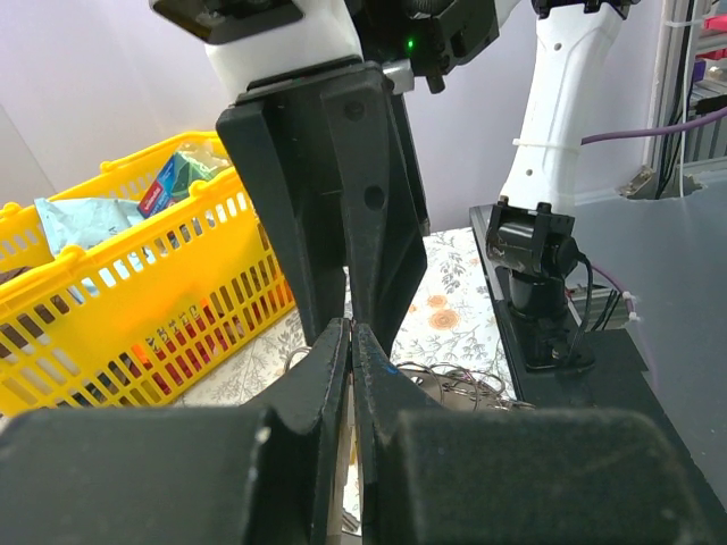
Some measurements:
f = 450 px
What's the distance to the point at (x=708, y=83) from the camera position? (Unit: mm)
The z-distance from the camera to the point at (x=708, y=83) is 904 millimeters.
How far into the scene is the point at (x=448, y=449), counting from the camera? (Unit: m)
Measured from the camera, the point at (x=448, y=449) is 0.03 meters away.
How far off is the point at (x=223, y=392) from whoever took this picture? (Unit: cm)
The camera is separated from the point at (x=223, y=392) by 57 centimeters.
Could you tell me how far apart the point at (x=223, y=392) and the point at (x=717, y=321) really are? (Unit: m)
The straight-line distance between the point at (x=223, y=392) and the point at (x=717, y=321) is 0.57 meters.
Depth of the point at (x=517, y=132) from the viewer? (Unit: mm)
The estimated depth of the point at (x=517, y=132) from the camera is 721 millimeters.
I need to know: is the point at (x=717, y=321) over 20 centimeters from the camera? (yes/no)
Yes
